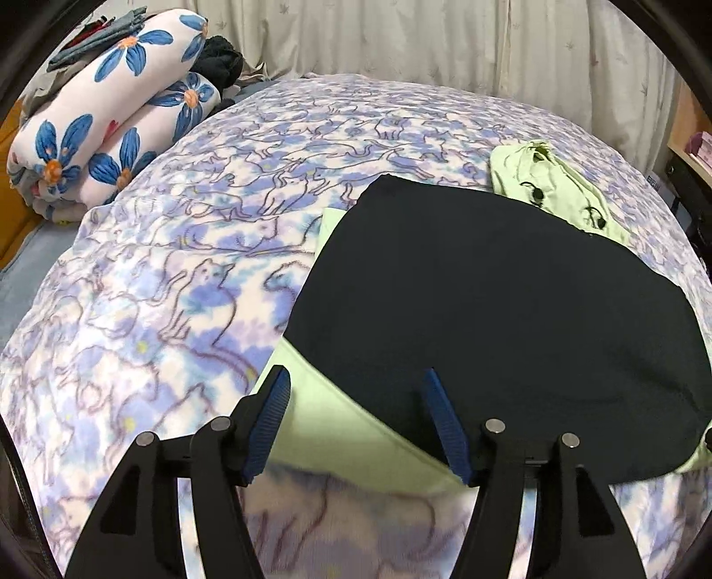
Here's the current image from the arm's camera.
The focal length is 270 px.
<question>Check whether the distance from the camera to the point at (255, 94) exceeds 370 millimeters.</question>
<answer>Yes.</answer>
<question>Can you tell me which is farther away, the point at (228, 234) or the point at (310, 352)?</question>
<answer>The point at (228, 234).</answer>
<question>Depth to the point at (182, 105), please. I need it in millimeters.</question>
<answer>484 millimeters.</answer>
